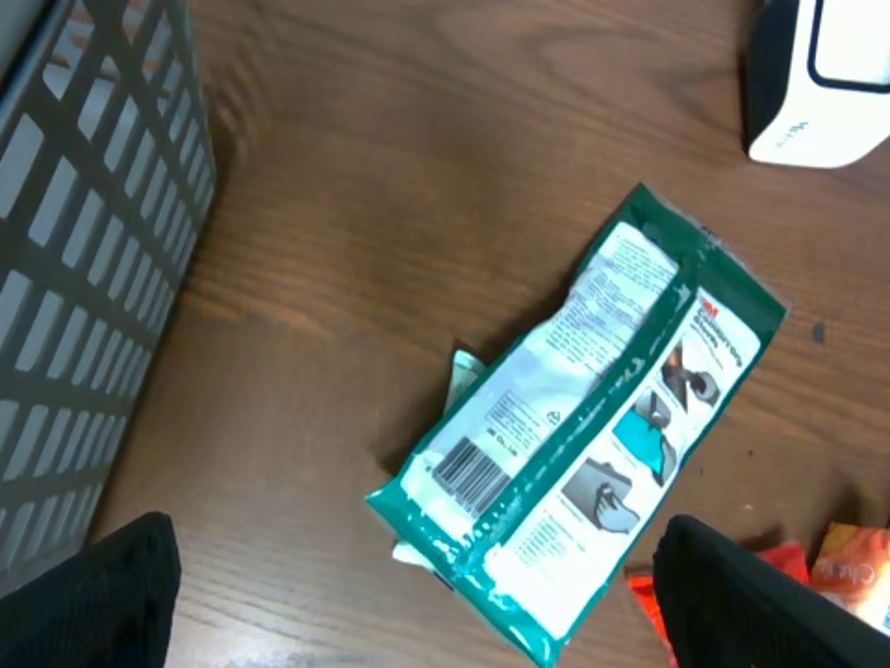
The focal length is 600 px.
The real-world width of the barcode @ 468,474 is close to 3.6 centimetres.
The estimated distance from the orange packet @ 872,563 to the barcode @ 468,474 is 24.8 centimetres.
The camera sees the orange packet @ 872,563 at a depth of 35.2 centimetres.
